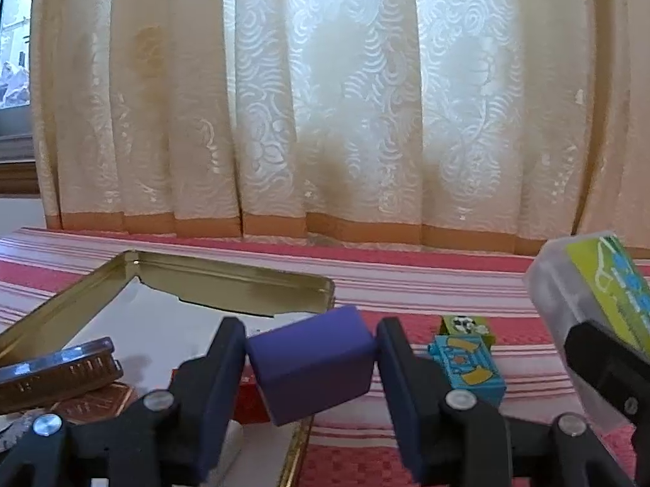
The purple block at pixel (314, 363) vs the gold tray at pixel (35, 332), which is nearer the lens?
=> The purple block
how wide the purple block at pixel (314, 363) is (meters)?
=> About 0.037 meters
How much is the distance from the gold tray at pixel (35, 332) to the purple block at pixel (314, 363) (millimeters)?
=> About 226 millimeters
